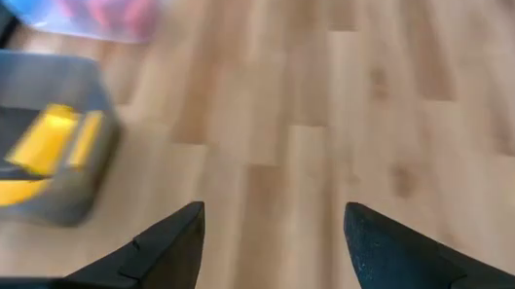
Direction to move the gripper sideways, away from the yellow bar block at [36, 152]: right.
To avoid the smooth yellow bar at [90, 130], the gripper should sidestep right.
